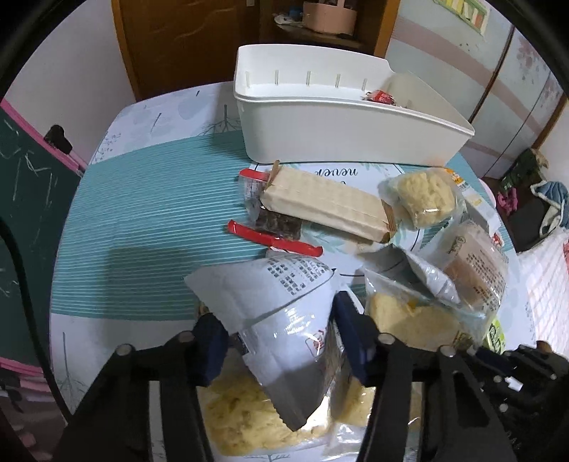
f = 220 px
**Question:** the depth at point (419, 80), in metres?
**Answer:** Roughly 0.251m.

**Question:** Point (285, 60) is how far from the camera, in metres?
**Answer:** Roughly 0.284m.

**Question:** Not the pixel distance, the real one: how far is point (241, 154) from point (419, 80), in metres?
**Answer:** Roughly 0.344m.

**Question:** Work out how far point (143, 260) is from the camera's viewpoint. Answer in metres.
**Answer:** Roughly 0.171m.

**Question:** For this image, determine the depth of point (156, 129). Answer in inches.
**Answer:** Roughly 10.2in.

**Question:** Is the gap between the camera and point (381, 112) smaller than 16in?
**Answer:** Yes.

